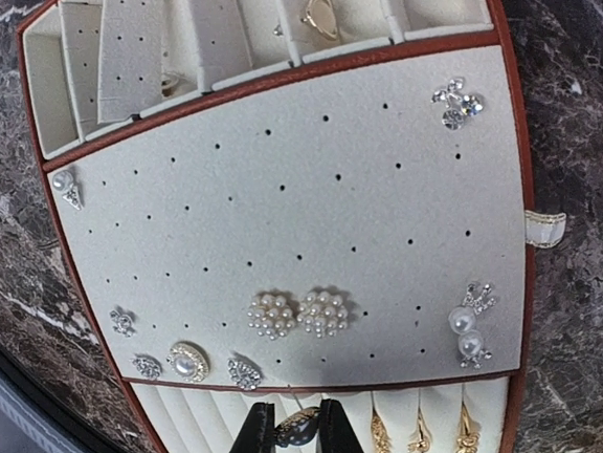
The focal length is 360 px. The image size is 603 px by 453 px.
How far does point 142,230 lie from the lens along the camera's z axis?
103 millimetres

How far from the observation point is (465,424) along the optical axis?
0.099 metres

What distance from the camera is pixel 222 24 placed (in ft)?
0.297

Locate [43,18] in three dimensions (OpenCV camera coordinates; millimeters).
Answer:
(-94, -77, 93)

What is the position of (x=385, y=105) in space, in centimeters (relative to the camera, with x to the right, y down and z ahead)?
(2.0, -2.8, 7.9)

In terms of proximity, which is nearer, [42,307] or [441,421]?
[441,421]

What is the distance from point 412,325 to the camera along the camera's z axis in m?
0.090

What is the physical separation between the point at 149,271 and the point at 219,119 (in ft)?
0.177

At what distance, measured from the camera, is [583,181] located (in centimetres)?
8.9

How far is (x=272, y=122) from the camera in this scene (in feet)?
0.277

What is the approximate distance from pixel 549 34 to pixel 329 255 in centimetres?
9.5

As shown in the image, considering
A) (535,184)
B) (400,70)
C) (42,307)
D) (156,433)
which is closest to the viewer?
(400,70)

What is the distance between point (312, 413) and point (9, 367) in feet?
0.913

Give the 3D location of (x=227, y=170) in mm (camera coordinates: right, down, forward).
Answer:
(-19, -15, 91)

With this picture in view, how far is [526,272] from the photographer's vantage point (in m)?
0.079

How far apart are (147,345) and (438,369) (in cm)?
9.9

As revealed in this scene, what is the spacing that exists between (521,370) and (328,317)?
0.202 ft

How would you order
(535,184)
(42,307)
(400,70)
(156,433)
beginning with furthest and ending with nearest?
(42,307) > (156,433) > (535,184) > (400,70)

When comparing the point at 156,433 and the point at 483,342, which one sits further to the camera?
the point at 156,433

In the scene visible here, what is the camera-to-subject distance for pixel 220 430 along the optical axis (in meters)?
0.125

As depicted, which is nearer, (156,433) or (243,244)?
(243,244)

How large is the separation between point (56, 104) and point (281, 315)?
0.112 m

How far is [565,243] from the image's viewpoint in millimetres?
96
